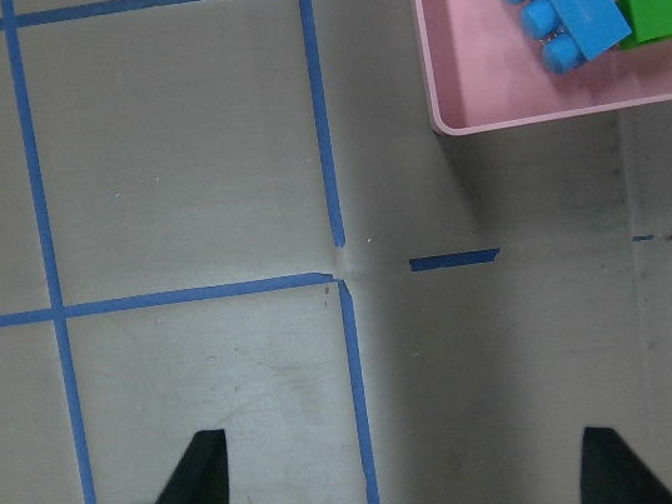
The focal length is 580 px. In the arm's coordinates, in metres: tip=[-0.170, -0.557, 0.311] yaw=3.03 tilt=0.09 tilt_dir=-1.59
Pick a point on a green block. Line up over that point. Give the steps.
Green block: at (668, 0)
Spot straight below the gripper: (384, 288)
Offset right in the image ≈ 0.212 m
Offset up in the image ≈ 0.215 m
Image right, in the arm's axes = (cos(yaw), sin(yaw)) = (cos(3.03), sin(3.03)) = (-0.994, 0.111)
Image up, in the arm's axes = (-sin(yaw), cos(yaw)) = (-0.111, -0.994)
Move = offset right × image right + offset up × image up = 0.212 × (-0.994, 0.111) + 0.215 × (-0.111, -0.994) = (-0.235, -0.190) m
Goal = tip + move = (-0.170, -0.557) + (-0.235, -0.190) = (-0.405, -0.747) m
Distance to move = √((-0.235)² + (-0.190)²) = 0.302 m
Lined up to begin with (within 0.02 m)? 0.302 ≥ 0.02, so no
